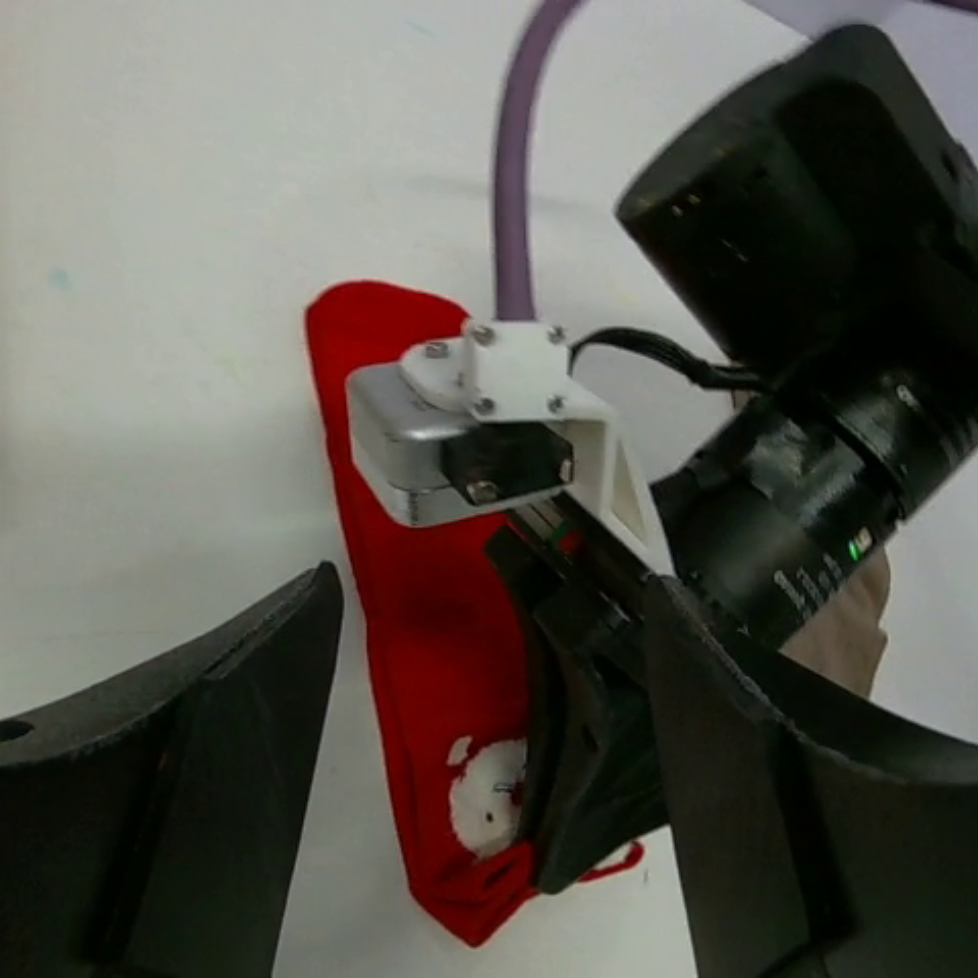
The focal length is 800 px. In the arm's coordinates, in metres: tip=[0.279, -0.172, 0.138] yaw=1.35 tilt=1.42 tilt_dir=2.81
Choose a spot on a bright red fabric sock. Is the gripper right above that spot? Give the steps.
Bright red fabric sock: at (449, 673)
Spot straight below the gripper: (252, 712)
Gap right in the image ~ 0.063 m
Gap up in the image ~ 0.022 m
Image right, in the arm's axes = (cos(yaw), sin(yaw)) = (cos(1.35), sin(1.35)) = (0.219, 0.976)
Image up, in the arm's axes = (-sin(yaw), cos(yaw)) = (-0.976, 0.219)
Move = gap right * image right + gap up * image up = 0.063 * (0.219, 0.976) + 0.022 * (-0.976, 0.219) = (-0.008, 0.066) m
Goal = tip + move = (0.279, -0.172) + (-0.008, 0.066) = (0.271, -0.106) m
Distance to move = sqrt((-0.008)**2 + 0.066**2) = 0.066 m
Lined up (within 0.02 m)? 0.066 >= 0.02, so no
